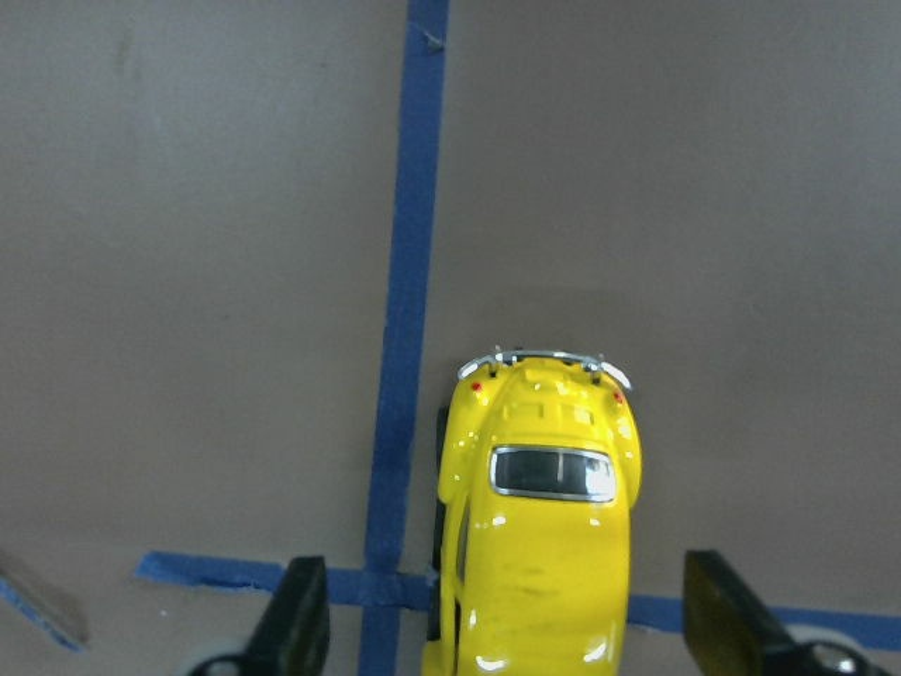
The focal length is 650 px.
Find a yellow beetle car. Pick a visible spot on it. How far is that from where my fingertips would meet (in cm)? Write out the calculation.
Where the fingertips would meet: pixel (503, 578), depth ~ 16.0 cm
Yellow beetle car: pixel (539, 475), depth ~ 13.7 cm
Ahead = object depth - fingertip depth = 13.7 - 16.0 = -2.3 cm
Right of the fingertips ~ 0.6 cm
Down from the fingertips ~ -3.0 cm
Straight-line distance = sqrt(ahead**2 + right**2 + down**2) = sqrt((-2.3)**2 + 0.6**2 + (-3.0)**2) = 3.8 cm
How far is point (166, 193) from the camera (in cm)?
16.4
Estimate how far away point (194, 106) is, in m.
0.162
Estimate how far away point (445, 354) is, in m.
0.169
